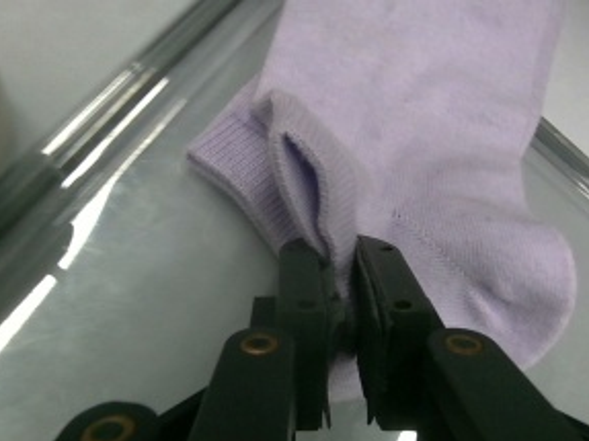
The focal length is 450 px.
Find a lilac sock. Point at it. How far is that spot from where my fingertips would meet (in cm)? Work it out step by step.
Where the fingertips would meet: at (331, 275), depth ≈ 11.4 cm
Lilac sock: at (368, 142), depth ≈ 10.7 cm
Ahead = object depth - fingertip depth = 10.7 - 11.4 = -0.7 cm
Right of the fingertips ≈ 0.8 cm
Down from the fingertips ≈ -3.2 cm
Straight-line distance = sqrt(ahead^2 + right^2 + down^2) = sqrt((-0.7)^2 + 0.8^2 + (-3.2)^2) = 3.4 cm
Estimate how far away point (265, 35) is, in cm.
12.9
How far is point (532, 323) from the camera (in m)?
0.099
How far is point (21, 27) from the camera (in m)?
0.108
